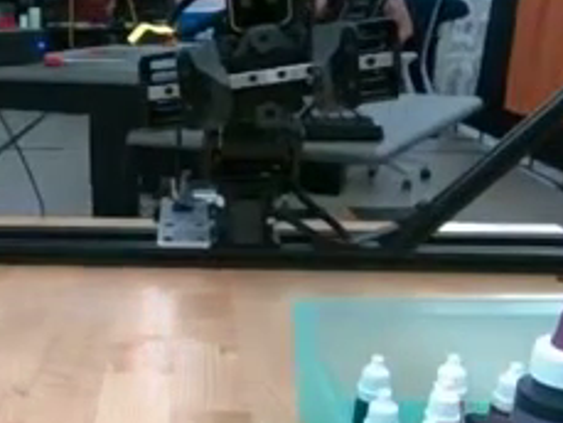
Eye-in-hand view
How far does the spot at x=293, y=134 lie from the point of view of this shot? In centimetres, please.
74 centimetres from the camera.

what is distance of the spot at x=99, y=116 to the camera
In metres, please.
Roughly 1.14 metres.

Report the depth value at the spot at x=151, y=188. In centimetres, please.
Looks like 115 centimetres.

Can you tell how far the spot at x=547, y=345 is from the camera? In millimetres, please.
374 millimetres from the camera.

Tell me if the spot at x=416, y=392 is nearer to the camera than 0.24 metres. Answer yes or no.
No.

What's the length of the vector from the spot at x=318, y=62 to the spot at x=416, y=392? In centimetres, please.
Around 24 centimetres, point to point.

